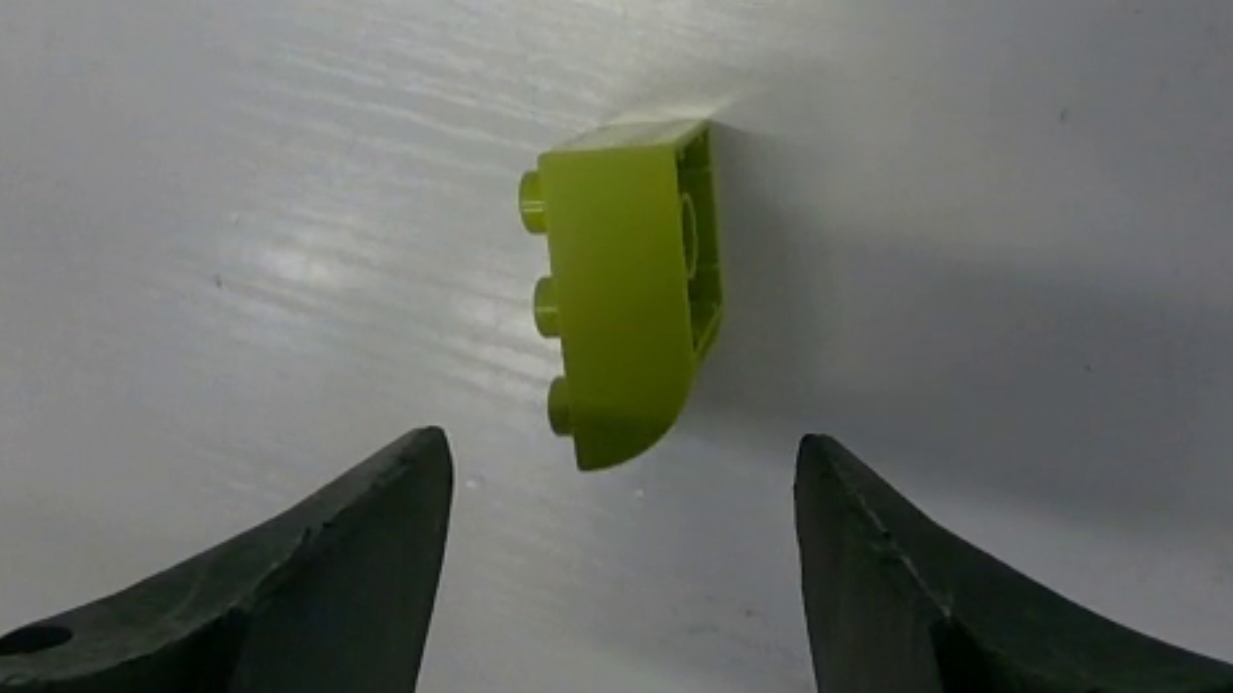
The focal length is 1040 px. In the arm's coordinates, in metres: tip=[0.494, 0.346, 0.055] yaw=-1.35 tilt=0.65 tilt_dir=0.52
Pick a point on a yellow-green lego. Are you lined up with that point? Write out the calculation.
Yellow-green lego: at (631, 292)
Where the gripper would land if lowered vertically: (619, 454)
Error right in the image ≈ 0.002 m
Error up in the image ≈ 0.024 m
Image right, in the arm's axes = (cos(yaw), sin(yaw)) = (cos(-1.35), sin(-1.35)) = (0.219, -0.976)
Image up, in the arm's axes = (-sin(yaw), cos(yaw)) = (0.976, 0.219)
Move = error right × image right + error up × image up = 0.002 × (0.219, -0.976) + 0.024 × (0.976, 0.219) = (0.024, 0.003) m
Goal = tip + move = (0.494, 0.346) + (0.024, 0.003) = (0.518, 0.349) m
Distance to move = √(0.024² + 0.003²) = 0.024 m
Lined up (within 0.02 m)? 0.024 ≥ 0.02, so no
